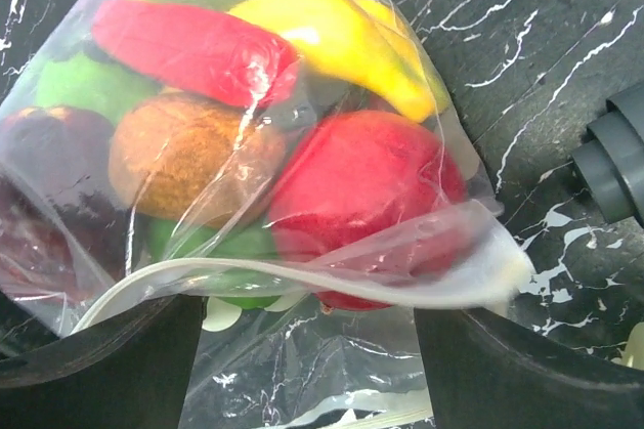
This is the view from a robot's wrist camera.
Q1. Scanning the photo from top to bottom, do you reach the dark red apple at pixel (371,174) after the yellow banana at pixel (332,31)? Answer in JSON.
A1. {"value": "yes"}

Q2. A horizontal line sweeps down the photo from the top edge. Which of the yellow banana at pixel (332,31) or the dark red apple at pixel (371,174) does it touch first? Answer in JSON.
A2. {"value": "the yellow banana"}

